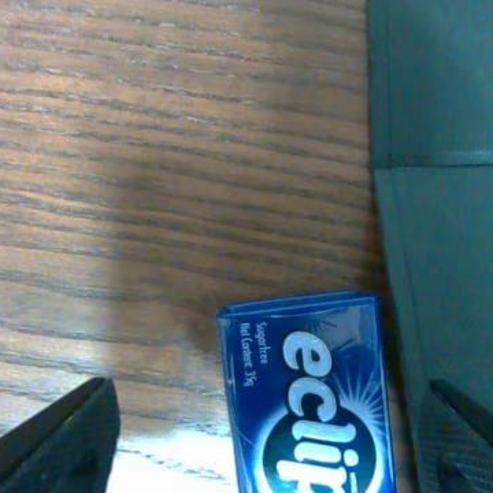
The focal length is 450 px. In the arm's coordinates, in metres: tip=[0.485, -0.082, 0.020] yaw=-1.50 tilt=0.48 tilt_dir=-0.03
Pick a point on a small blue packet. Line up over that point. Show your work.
Small blue packet: at (301, 343)
Spot straight below the gripper: (258, 395)
Offset right in the picture ≈ 0.010 m
Offset up in the picture ≈ 0.012 m
Picture right, in the arm's axes = (cos(yaw), sin(yaw)) = (cos(-1.50), sin(-1.50)) = (0.071, -0.997)
Picture up, in the arm's axes = (-sin(yaw), cos(yaw)) = (0.997, 0.071)
Move = offset right × picture right + offset up × picture up = 0.010 × (0.071, -0.997) + 0.012 × (0.997, 0.071) = (0.013, -0.009) m
New position = tip + move = (0.485, -0.082) + (0.013, -0.009) = (0.498, -0.091) m
Length of the move = √(0.013² + (-0.009)²) = 0.016 m
Lined up already (within 0.02 m)? 0.016 < 0.02, so yes
